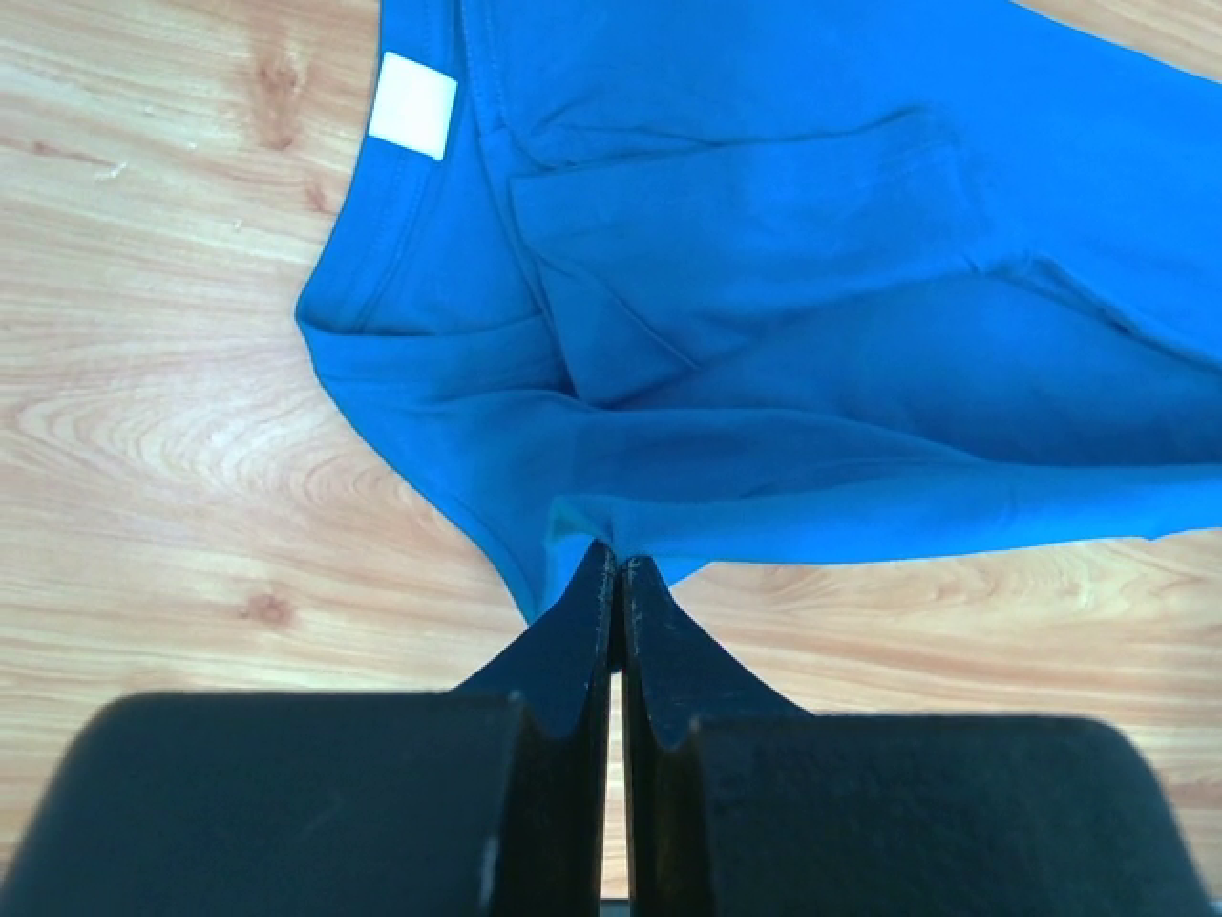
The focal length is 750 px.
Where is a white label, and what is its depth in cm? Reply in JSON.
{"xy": [413, 96], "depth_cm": 23.7}
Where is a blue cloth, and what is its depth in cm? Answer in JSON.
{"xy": [804, 281], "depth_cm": 27.8}
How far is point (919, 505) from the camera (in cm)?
25.3
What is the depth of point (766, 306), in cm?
27.6
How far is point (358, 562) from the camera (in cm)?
26.6
